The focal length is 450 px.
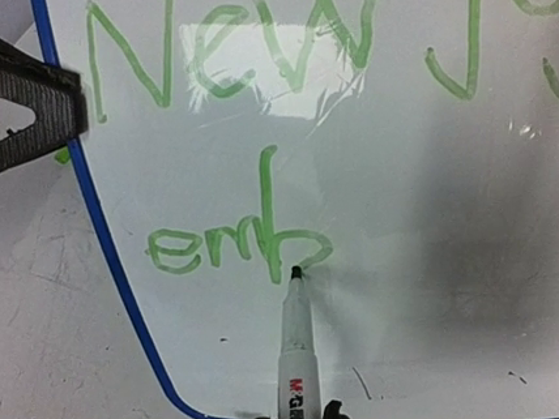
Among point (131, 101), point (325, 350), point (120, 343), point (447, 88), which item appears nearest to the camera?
point (447, 88)

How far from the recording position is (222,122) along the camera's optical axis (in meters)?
0.122

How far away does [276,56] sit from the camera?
0.110m

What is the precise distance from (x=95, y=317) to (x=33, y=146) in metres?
0.168

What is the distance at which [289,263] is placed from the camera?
0.454 ft

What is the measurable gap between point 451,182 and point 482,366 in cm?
7.1

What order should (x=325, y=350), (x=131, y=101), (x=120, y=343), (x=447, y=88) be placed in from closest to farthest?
(x=447, y=88), (x=131, y=101), (x=325, y=350), (x=120, y=343)

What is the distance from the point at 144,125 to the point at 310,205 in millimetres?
54

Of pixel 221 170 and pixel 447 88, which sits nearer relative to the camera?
pixel 447 88

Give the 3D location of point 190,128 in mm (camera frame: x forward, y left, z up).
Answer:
(125, 26, 23)

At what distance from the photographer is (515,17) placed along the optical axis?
0.092 m

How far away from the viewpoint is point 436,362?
142 millimetres

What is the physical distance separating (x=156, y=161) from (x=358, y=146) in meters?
0.061

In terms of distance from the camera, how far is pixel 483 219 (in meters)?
0.116

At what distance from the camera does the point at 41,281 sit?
0.298 metres

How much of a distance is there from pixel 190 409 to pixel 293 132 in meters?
0.137

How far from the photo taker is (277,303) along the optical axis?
0.480 feet

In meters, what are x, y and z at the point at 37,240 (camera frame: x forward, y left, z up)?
(0.320, 0.191, -0.024)

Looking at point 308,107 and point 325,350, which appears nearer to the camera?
point 308,107

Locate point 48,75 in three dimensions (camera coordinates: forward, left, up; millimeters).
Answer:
(125, 73, 42)

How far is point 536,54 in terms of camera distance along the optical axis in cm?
9.4

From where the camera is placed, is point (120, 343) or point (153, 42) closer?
point (153, 42)

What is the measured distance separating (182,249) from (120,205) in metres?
0.025
